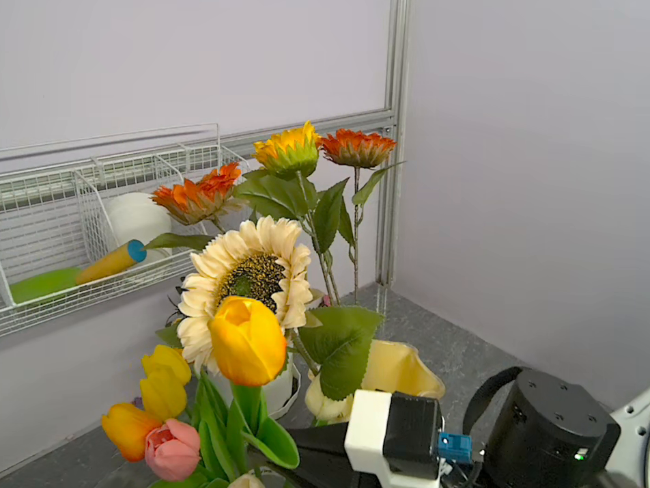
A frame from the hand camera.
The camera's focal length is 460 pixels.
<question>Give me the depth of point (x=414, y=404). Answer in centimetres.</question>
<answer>27.4 cm.</answer>
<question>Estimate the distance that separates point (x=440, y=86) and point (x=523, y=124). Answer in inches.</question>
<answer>Somewhere around 7.9 in.</answer>
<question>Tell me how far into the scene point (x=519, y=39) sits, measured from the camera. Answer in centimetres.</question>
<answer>It's 79.5 cm away.</answer>
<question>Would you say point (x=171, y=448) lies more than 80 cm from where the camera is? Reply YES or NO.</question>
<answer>NO.</answer>
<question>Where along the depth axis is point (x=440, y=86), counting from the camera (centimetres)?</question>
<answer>About 94.9 cm.</answer>
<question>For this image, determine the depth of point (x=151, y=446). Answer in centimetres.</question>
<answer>Looks like 34.4 cm.</answer>
